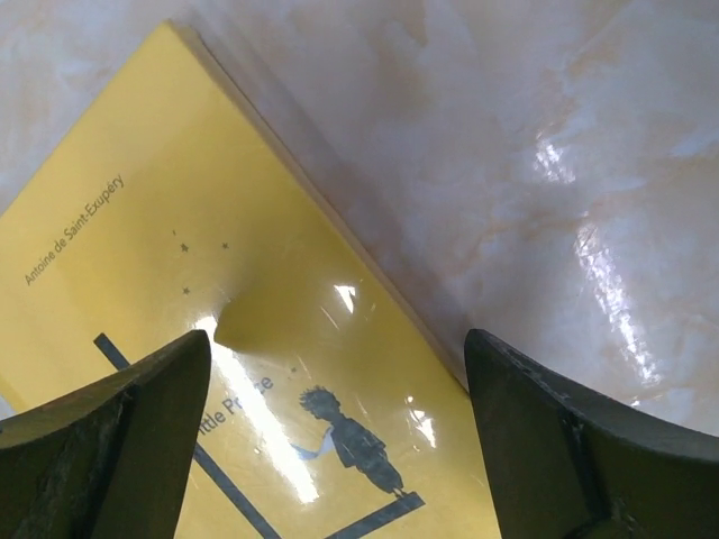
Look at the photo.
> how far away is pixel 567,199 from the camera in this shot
137 mm
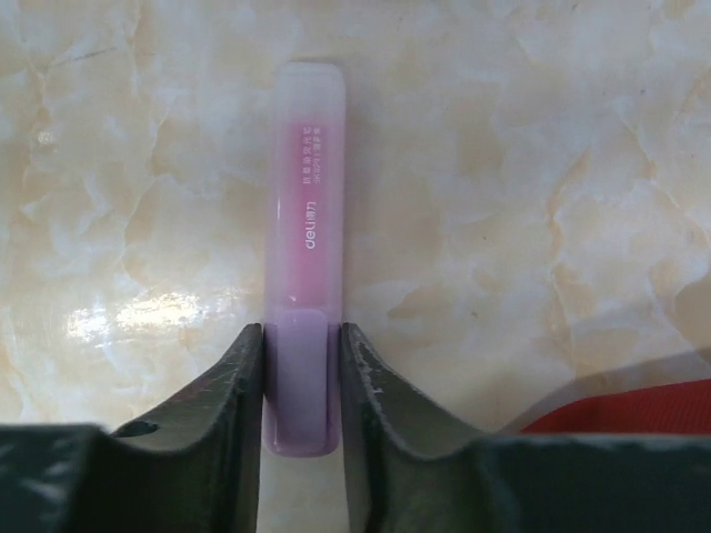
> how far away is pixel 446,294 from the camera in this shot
158 mm
